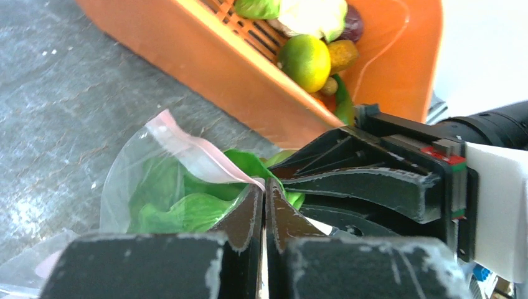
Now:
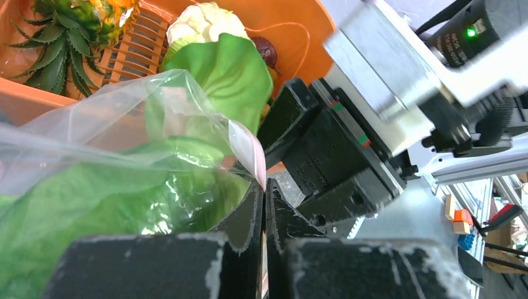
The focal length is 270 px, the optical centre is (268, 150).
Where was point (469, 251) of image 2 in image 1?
[481, 283]
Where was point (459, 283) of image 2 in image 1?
on the gripper
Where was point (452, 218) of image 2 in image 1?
hidden
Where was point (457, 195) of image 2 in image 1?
hidden
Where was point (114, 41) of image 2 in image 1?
out of view
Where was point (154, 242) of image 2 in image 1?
on the gripper
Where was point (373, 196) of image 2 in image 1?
moved
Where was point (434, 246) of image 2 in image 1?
on the gripper
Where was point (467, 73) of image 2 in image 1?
out of view
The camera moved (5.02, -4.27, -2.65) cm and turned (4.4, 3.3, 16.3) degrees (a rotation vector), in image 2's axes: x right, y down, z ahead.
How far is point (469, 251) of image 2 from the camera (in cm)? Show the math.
In image 1: (481, 283)
Lens distortion: small
With the camera's turn undone = (481, 283) rotated by (-4.4, -3.3, -16.3) degrees = (494, 239)
Disparity in x = 494 − 469 = 25 px
Pixels from centre = 494 − 268 = 226 px
Depth = (focal length × move right − pixels from centre × move ahead) ÷ disparity = (270 × 5.02 − 226 × (-2.65)) ÷ 25 = (1355.4 − (-598.9)) ÷ 25 = 1954.3 ÷ 25 = 78.2 cm
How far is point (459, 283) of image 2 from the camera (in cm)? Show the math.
In image 1: it moves with the camera, so can't triangulate
Depth ≈ 3.0 cm
